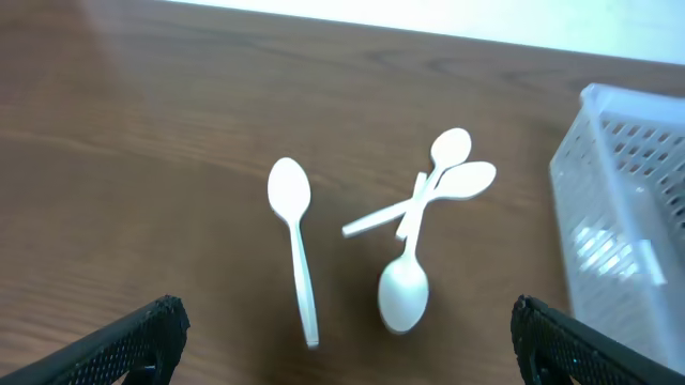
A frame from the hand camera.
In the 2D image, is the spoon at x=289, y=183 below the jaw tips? No.
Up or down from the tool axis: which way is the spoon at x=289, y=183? Down.
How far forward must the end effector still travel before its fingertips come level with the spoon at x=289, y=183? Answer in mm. 221mm.
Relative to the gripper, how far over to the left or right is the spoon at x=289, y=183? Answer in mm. Left by 50mm.
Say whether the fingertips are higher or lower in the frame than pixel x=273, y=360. Higher.
